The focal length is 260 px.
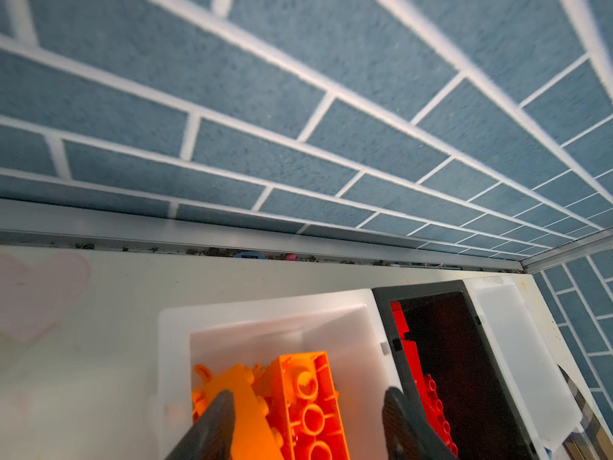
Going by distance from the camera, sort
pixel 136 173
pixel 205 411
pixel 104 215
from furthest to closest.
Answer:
pixel 104 215
pixel 136 173
pixel 205 411

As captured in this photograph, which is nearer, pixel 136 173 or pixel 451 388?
pixel 136 173

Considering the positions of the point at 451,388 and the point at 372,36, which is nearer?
the point at 372,36

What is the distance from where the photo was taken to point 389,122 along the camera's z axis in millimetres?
169

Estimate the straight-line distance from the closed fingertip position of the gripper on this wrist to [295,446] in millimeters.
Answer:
56

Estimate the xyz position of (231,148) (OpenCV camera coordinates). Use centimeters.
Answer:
(-4.8, -4.7, 16.7)

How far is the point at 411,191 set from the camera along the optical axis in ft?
0.811

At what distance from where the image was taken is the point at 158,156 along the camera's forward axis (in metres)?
0.163

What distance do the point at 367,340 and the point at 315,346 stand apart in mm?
50

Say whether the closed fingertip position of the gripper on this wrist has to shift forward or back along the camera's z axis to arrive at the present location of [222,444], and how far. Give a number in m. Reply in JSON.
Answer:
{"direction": "back", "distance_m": 0.017}

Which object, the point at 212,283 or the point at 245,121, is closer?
the point at 245,121

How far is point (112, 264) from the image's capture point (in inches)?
6.53

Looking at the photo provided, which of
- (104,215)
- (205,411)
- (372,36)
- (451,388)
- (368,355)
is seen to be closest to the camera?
(205,411)

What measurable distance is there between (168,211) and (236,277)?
74mm

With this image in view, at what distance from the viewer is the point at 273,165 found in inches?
7.28

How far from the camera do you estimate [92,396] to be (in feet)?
0.438

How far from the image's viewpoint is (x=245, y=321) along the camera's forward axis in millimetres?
114

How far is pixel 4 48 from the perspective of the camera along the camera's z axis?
0.107 m

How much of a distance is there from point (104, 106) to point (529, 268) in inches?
31.59

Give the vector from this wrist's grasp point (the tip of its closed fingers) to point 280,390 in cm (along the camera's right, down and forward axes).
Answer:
(-1.5, 2.6, 4.4)

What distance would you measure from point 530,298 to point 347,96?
1.929 ft

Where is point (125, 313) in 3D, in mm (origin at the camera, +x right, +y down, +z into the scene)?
(-112, 49, 158)

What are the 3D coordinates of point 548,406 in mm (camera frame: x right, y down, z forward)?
(253, 172, 255)

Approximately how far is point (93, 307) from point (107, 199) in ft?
0.244

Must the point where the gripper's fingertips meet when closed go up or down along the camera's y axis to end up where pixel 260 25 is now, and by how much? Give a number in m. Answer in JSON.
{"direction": "up", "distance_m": 0.136}

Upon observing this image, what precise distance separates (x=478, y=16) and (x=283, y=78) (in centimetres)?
9.4

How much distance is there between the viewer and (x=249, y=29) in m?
0.114
